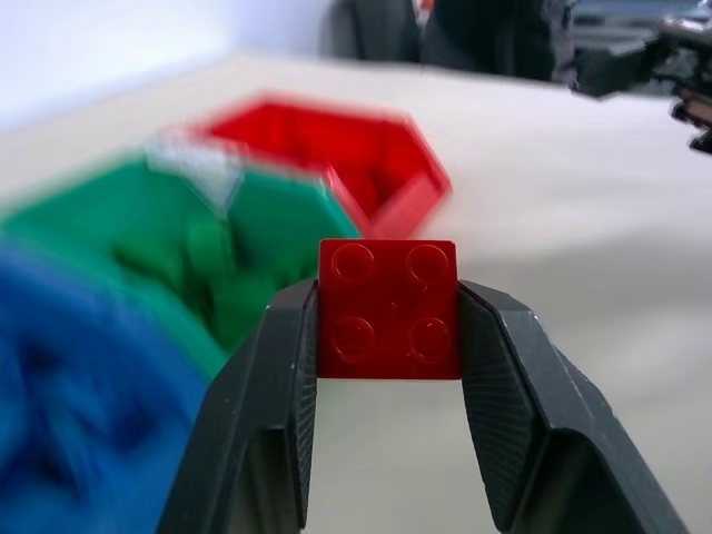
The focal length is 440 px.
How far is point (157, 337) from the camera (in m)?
0.155
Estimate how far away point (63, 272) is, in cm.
18.1
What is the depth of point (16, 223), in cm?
23.4
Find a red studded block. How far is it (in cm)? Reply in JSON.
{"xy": [389, 310], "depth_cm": 9.8}
